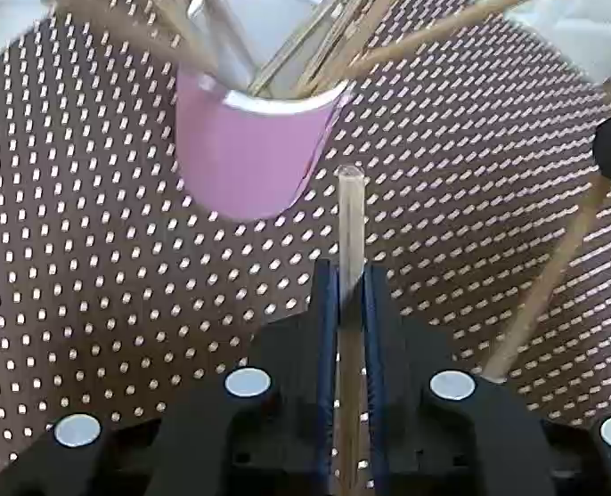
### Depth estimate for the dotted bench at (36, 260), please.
The depth is 10.6in.

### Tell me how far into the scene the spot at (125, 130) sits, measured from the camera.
Looks like 12.2in.

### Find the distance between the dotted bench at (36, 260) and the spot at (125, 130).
3.7in

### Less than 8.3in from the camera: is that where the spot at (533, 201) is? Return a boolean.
false

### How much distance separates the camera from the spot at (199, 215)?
It's 11.8in away.

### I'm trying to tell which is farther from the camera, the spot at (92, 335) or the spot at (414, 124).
The spot at (414, 124) is the farther one.

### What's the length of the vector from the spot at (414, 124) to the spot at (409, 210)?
It's about 2.6in.

